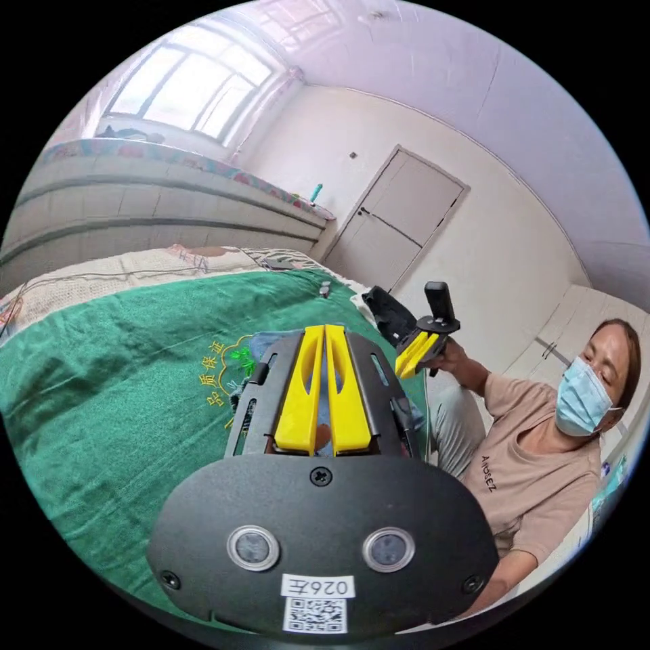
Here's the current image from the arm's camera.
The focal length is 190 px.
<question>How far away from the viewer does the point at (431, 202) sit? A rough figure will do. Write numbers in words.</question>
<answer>Two hundred fifteen centimetres</answer>
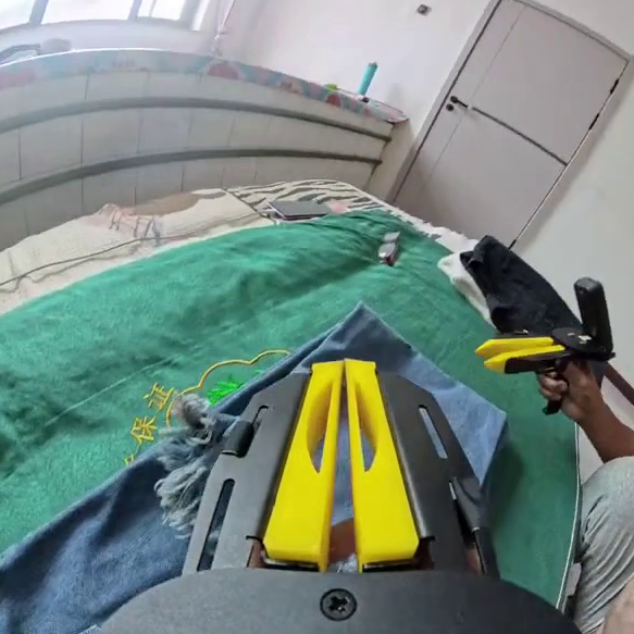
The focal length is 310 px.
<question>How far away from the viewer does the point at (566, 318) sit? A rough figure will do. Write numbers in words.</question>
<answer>Seventy-eight centimetres</answer>
